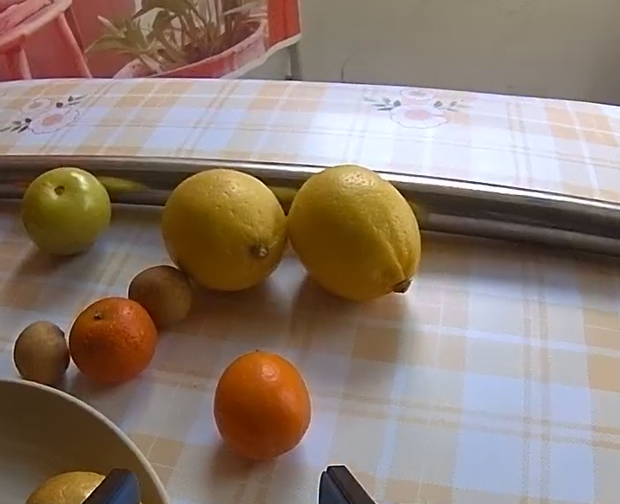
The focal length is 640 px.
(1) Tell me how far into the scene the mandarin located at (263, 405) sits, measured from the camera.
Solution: 22.3 cm.
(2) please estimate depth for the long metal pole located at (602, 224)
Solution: 30.2 cm.
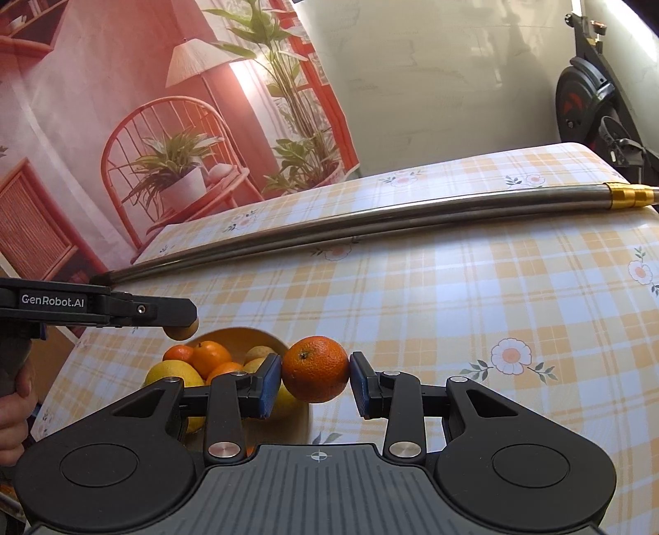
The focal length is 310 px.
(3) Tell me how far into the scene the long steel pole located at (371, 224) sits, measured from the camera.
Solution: 33.2 cm.
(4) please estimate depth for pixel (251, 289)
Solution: 36.0 cm.
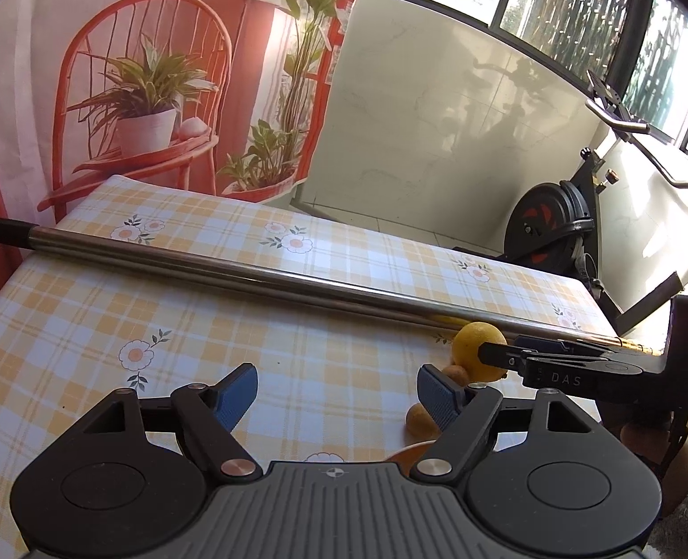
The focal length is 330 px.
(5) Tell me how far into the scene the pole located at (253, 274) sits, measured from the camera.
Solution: 30.7 cm.
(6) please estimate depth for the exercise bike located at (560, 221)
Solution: 107.5 cm.
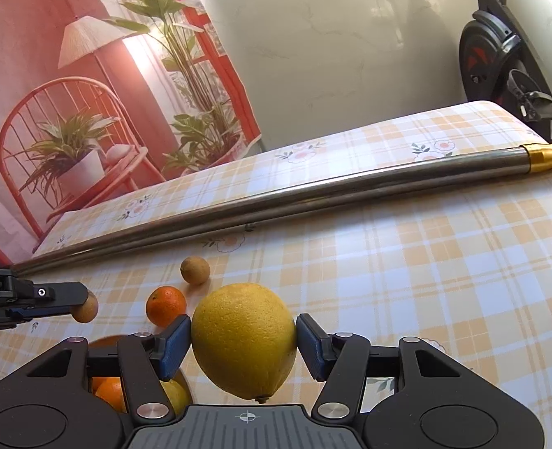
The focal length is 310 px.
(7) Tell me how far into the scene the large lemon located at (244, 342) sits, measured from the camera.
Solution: 10.5 cm.
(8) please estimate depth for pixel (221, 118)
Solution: 109.5 cm.
